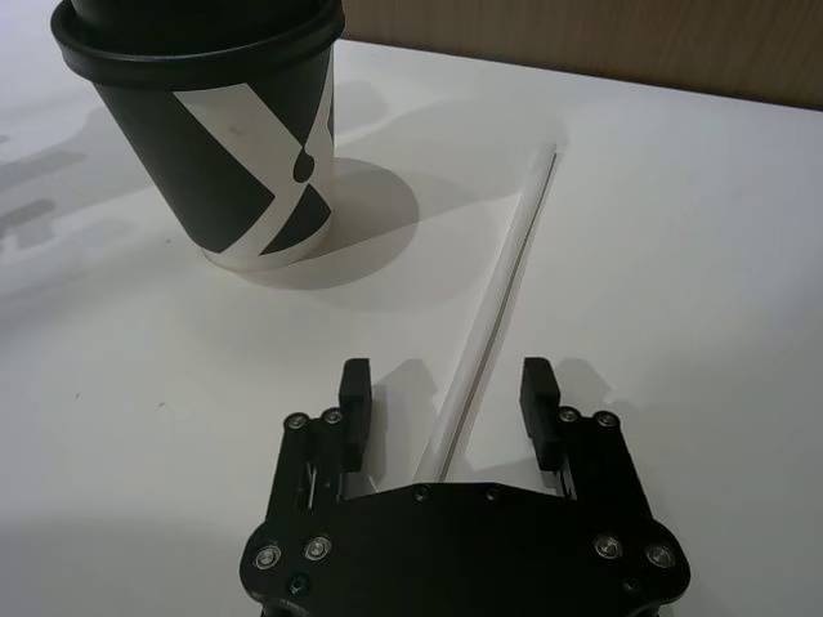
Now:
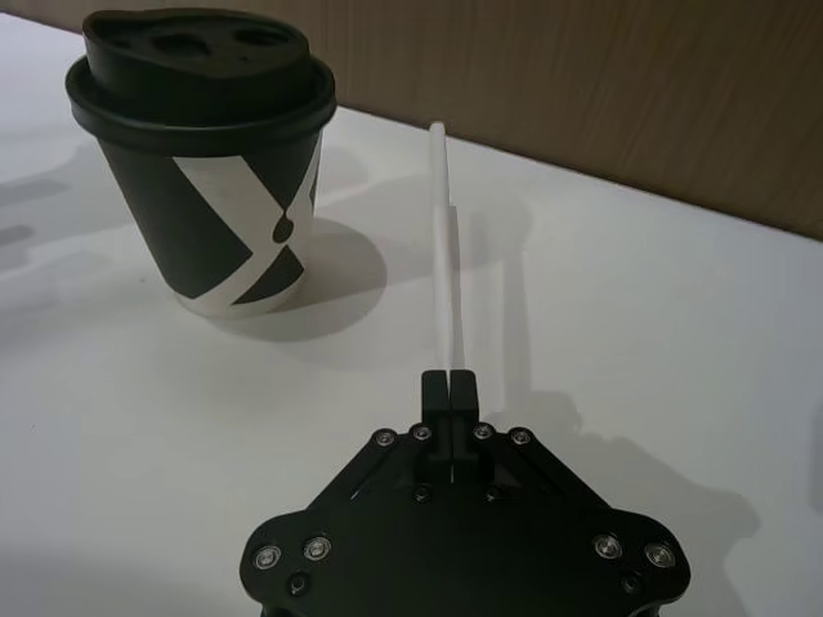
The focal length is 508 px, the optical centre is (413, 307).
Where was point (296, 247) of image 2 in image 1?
[320, 186]
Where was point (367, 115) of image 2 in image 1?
[381, 47]
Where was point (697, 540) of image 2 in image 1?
[784, 459]
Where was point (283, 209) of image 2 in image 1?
[301, 143]
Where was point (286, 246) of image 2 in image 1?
[309, 185]
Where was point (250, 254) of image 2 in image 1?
[272, 197]
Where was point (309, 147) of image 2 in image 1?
[321, 68]
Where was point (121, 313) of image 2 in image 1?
[151, 276]
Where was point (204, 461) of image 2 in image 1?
[249, 415]
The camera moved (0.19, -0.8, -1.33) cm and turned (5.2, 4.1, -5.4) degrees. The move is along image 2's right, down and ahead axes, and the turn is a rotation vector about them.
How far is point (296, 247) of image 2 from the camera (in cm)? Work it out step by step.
In image 1: (320, 186)
Lens distortion: small
With the camera's turn undone = (320, 186) rotated by (-5.2, -4.1, 5.4) degrees = (294, 223)
Parallax in y = 223 - 247 = -24 px
Pixels from centre = 223 - 307 = -84 px
Depth = (focal length * move down - pixels from centre * move ahead) / parallax = (508 * (-0.8) - (-84) * (-1.33)) / (-24) = (-406.4 - 111.72) / (-24) = -518.12 / (-24) = 21.6 cm
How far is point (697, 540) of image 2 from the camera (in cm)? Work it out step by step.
In image 1: (784, 459)
Lens distortion: small
With the camera's turn undone = (784, 459) rotated by (-5.2, -4.1, 5.4) degrees = (725, 535)
Parallax in x = 725 - 697 = 28 px
Pixels from centre = 725 - 413 = 312 px
Depth = (focal length * move right - pixels from centre * move ahead) / parallax = (508 * 0.19 - 312 * (-1.33)) / 28 = (96.52 - (-414.96)) / 28 = 511.48 / 28 = 18.3 cm
